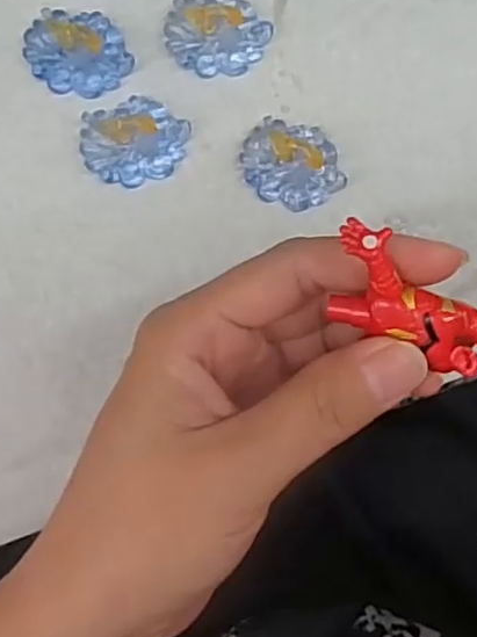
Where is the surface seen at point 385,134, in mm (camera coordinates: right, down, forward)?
(55, -69, 245)

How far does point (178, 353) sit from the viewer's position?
6.65 inches

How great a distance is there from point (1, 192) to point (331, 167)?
0.391 ft

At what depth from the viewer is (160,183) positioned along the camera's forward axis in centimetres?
24.3

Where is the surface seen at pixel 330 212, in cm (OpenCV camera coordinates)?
(3.4, -3.9, 24.6)

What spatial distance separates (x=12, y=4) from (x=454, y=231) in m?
0.183

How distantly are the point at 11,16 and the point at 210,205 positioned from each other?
100 mm

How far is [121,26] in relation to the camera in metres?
0.238

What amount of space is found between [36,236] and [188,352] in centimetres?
10.2

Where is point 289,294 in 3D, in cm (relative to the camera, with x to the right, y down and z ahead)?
(1.3, -0.6, 17.0)

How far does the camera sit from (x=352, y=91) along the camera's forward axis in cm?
24.4

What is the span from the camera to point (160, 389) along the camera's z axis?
0.168 m

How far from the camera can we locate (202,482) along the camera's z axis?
0.164 m

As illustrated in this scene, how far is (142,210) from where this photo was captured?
9.61 inches

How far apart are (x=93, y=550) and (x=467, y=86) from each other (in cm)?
20.0

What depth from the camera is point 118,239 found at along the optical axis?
244 mm

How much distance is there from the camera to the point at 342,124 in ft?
0.804

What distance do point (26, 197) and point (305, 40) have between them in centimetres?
11.8
